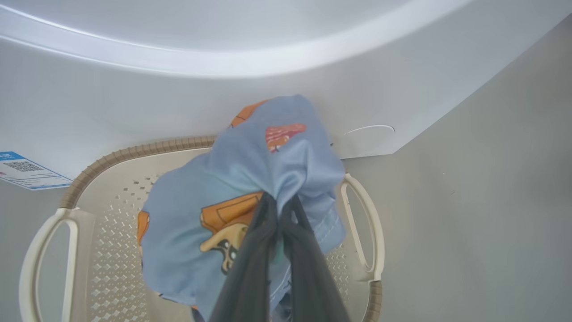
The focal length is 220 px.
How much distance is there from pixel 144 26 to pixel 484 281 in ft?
1.78

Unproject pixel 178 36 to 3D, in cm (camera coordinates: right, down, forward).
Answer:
(-7.4, -8.3, 14.9)

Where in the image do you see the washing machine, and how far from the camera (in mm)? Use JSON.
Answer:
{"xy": [178, 103], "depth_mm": 189}

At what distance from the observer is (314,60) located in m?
0.18

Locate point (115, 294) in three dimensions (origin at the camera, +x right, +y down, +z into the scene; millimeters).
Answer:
(-180, 146, 225)

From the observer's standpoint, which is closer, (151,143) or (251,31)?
(251,31)

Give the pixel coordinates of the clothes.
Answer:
(250, 170)

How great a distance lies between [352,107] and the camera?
9.75 inches

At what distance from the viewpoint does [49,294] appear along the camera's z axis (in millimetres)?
260

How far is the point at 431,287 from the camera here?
12.90 inches

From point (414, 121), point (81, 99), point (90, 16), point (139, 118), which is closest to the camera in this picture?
point (90, 16)

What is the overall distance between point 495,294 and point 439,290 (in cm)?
10.6

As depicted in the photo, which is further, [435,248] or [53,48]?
[435,248]

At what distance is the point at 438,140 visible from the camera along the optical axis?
1.483ft

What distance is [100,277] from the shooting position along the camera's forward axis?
0.21 meters

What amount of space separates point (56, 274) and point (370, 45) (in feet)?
1.47

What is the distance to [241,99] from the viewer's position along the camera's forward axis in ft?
0.65

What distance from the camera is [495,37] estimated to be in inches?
7.22

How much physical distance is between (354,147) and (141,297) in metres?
0.35
